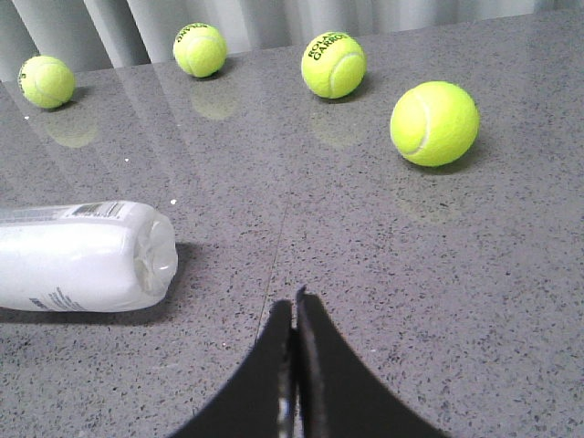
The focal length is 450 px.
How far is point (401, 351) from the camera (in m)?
0.25
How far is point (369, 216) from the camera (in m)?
0.34
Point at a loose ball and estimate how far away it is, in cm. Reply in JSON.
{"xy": [432, 122], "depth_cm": 33.4}
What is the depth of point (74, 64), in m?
0.73
